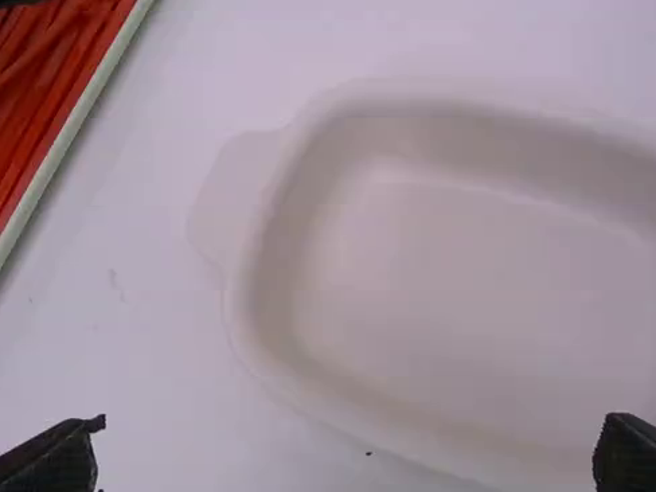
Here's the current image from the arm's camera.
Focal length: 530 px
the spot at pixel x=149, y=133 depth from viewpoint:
0.283 m
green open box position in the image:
Can't see any green open box
